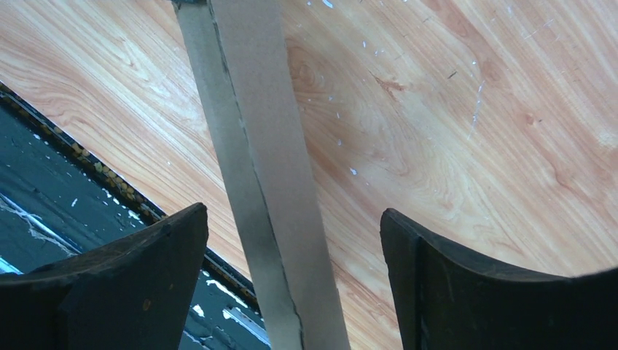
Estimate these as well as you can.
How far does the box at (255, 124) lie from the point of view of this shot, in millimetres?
Approx. 113 millimetres
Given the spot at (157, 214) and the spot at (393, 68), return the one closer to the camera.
The spot at (393, 68)
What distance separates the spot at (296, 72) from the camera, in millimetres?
Approx. 234 millimetres
